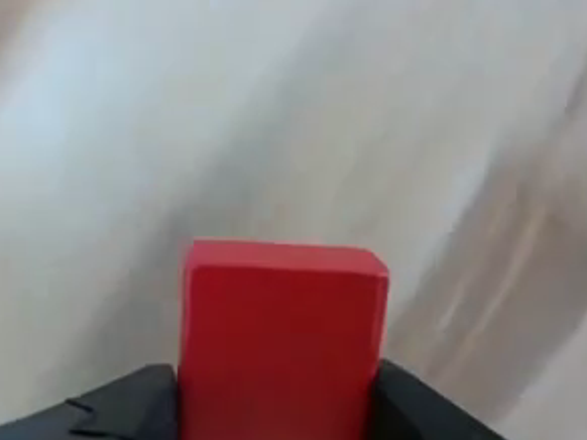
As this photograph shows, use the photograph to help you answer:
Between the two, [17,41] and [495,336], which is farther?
[495,336]

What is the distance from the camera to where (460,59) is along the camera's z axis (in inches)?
6.00

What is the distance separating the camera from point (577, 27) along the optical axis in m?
0.16

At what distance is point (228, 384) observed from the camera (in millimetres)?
95

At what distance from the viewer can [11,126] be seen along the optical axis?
132 millimetres

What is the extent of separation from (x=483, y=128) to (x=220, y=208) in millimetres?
61

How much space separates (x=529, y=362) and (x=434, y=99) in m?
0.06

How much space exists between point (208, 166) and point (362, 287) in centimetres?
5.8

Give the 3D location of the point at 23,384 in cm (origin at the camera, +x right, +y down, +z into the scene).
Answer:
(-5.9, 3.6, 13.3)

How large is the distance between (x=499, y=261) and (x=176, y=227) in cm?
7.4

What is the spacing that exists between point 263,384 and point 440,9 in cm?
9.5

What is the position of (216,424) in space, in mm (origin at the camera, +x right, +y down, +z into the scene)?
(-12, 31, 96)

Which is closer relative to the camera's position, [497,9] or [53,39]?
[53,39]

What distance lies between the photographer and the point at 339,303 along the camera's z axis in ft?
0.31

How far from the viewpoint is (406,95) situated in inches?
5.90

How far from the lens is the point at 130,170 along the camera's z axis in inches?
5.40

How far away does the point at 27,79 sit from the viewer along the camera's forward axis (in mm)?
132

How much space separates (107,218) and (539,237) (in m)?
0.10

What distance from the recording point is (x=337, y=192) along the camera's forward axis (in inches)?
5.79

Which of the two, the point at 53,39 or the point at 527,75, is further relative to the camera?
the point at 527,75

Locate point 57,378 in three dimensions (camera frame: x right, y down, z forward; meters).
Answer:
(-0.051, 0.034, 0.135)
